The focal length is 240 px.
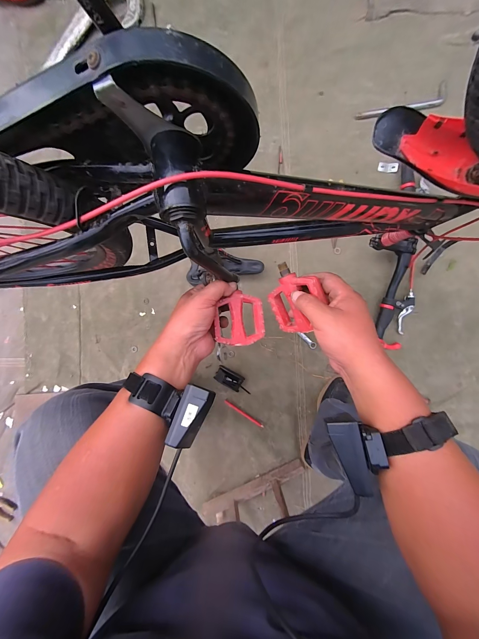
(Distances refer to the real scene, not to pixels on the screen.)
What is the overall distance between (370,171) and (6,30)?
1.292 metres

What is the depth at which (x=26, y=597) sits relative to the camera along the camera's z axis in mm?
171

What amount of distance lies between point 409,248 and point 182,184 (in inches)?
24.91

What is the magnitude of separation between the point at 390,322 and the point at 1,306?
1269mm

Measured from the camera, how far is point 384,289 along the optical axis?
2.217ft

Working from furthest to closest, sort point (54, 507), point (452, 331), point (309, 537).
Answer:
point (452, 331) > point (309, 537) > point (54, 507)

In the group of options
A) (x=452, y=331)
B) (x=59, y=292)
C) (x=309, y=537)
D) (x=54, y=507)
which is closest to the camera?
(x=54, y=507)

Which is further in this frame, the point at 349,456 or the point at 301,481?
the point at 301,481

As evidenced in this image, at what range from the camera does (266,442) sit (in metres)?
0.720

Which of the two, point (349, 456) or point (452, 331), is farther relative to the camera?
point (452, 331)

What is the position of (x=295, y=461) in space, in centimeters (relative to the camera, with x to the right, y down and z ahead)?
(16.0, 40.7, 70.2)

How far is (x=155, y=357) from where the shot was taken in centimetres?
29.7

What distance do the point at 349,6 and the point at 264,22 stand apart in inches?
9.82

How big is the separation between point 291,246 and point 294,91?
47.0cm

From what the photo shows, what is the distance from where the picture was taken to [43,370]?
0.796 meters

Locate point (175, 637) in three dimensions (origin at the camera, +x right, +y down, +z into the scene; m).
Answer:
(-0.045, 0.222, 0.171)

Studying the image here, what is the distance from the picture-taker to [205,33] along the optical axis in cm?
72.5

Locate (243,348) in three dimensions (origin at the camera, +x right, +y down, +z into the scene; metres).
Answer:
(0.013, 0.087, 0.728)

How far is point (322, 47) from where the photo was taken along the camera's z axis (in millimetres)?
728

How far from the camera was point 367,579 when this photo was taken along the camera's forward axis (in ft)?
0.908

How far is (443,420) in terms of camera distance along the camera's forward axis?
8.87 inches

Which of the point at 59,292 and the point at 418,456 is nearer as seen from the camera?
the point at 418,456

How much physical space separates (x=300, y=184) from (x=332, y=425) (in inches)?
10.22
